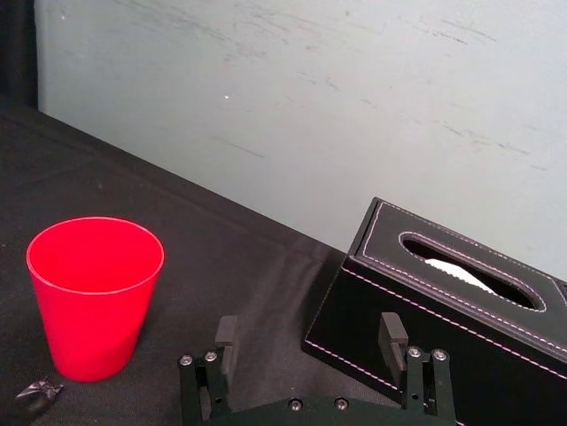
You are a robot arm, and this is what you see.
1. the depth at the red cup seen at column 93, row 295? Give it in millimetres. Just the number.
157
